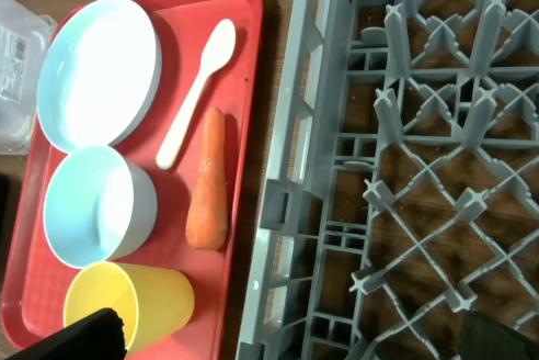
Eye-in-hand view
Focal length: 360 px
Prompt: If you stood where the camera is, facing the same way, which way, right or left, would you turn your head to look straight at the yellow cup?
Response: left

Prompt: To close the sideways distance to the carrot, should the arm shift left or right as seen by the wrist camera?
Response: left

Prompt: Suppose the picture is rotated 270 degrees clockwise. Is the yellow cup then in the bottom or top half?
Response: bottom

